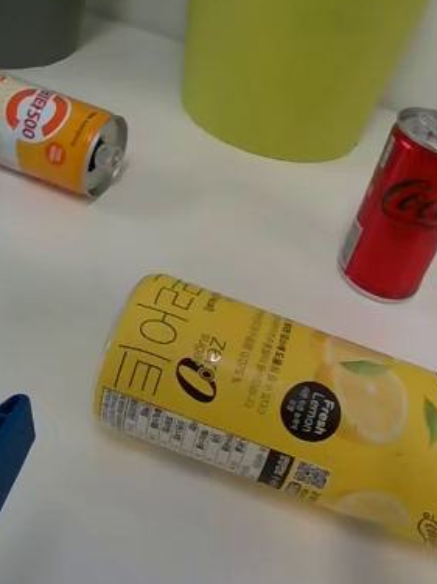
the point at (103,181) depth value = 38.1 cm
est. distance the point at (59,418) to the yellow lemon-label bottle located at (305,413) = 10.6 cm
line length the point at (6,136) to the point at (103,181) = 6.2 cm
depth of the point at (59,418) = 26.4 cm
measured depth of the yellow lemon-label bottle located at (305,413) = 21.9 cm
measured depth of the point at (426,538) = 22.9 cm
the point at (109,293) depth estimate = 32.0 cm
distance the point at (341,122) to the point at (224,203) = 12.1 cm
